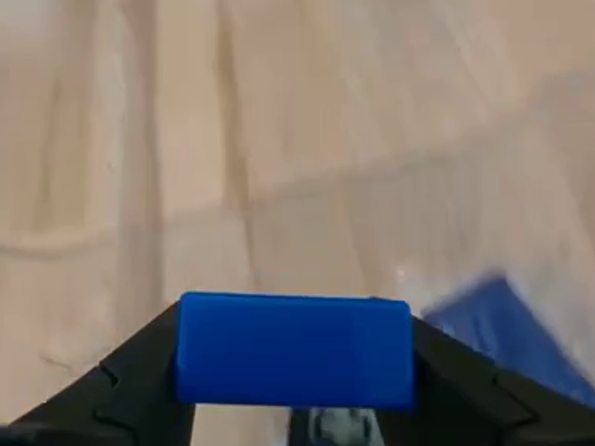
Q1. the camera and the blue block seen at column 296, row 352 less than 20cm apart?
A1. yes

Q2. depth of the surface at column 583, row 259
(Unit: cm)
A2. approximately 22cm

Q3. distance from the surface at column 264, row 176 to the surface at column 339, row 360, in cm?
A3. approximately 19cm

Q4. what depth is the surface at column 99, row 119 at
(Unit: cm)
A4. approximately 29cm

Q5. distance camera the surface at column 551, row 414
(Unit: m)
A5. approximately 0.06m

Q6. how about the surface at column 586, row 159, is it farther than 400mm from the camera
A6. no

